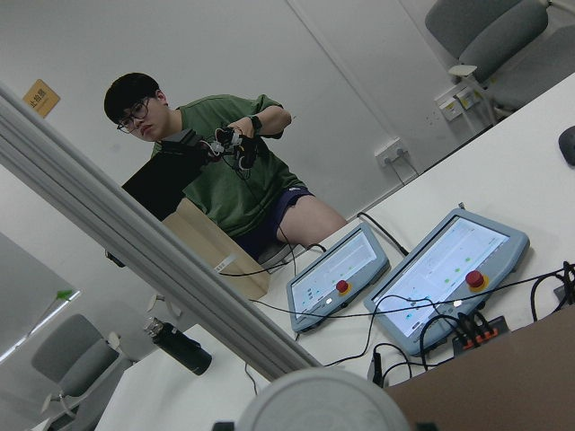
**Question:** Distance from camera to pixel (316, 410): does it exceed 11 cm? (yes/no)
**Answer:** Yes

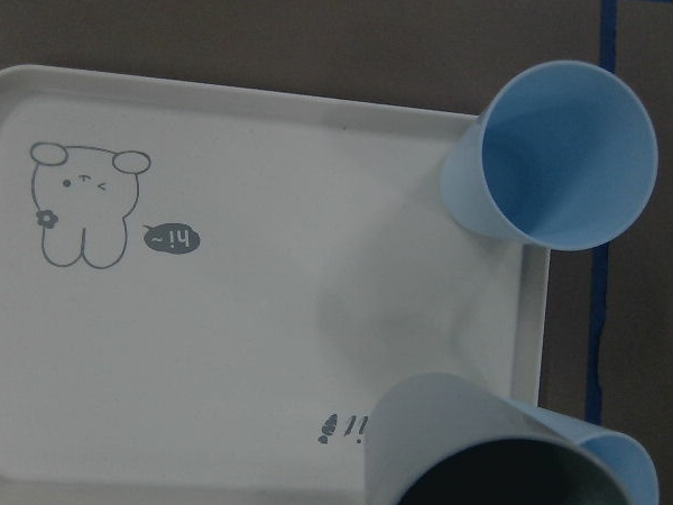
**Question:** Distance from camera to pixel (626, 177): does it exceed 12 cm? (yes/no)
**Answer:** Yes

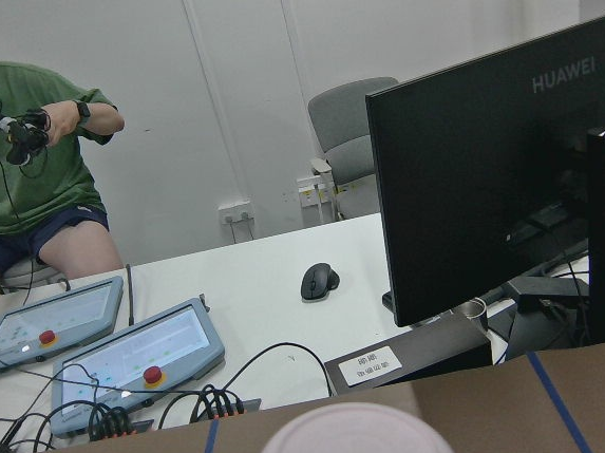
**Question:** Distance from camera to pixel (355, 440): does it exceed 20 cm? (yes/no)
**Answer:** No

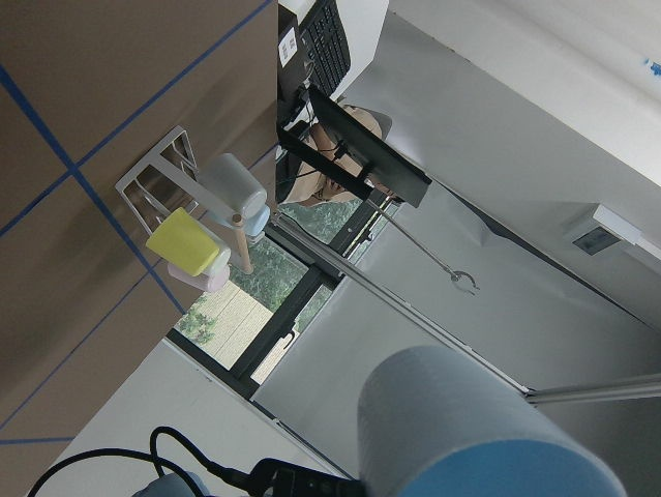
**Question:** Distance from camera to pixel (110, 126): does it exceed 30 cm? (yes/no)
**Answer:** Yes

